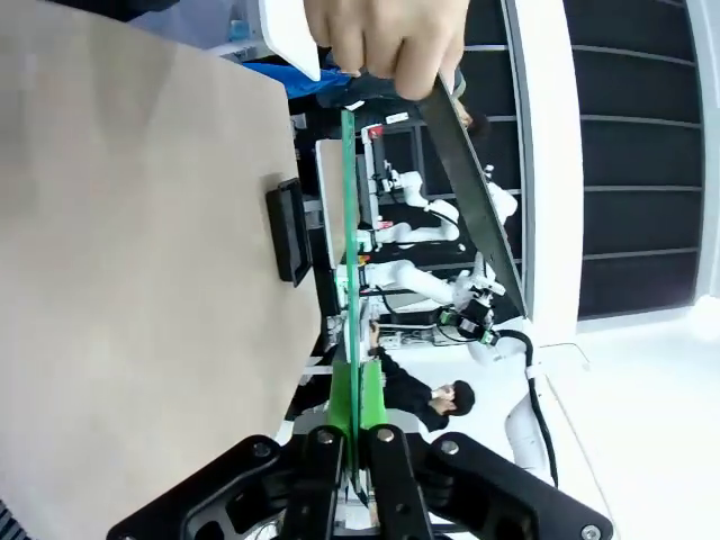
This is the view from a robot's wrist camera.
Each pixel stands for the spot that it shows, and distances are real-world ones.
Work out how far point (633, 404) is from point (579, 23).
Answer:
approx 4.14 m
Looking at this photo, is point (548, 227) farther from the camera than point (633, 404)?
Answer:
yes
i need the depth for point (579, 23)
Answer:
Roughly 3.47 m from the viewpoint.
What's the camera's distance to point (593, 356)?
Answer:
It's roughly 4.23 m from the lens.
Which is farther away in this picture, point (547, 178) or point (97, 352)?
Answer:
Farther: point (547, 178)
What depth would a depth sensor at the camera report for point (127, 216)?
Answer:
About 0.31 m.
